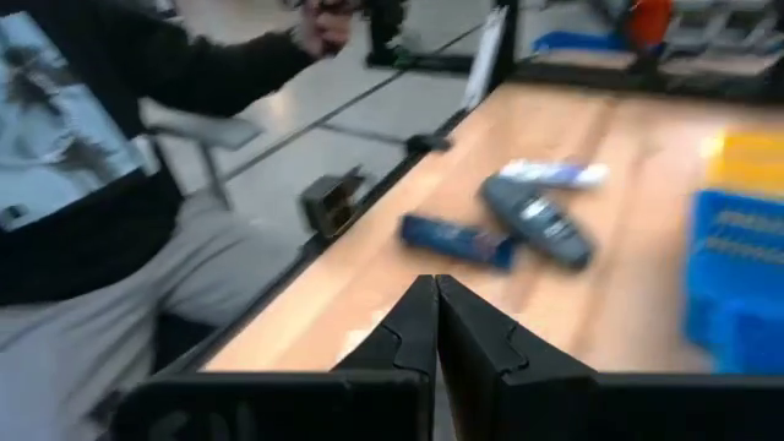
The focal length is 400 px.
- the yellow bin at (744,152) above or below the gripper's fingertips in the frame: Above.
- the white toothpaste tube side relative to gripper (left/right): Right.
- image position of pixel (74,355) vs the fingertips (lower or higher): Lower.
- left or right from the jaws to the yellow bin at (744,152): Right.
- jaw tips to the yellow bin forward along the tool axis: 25.5 cm.
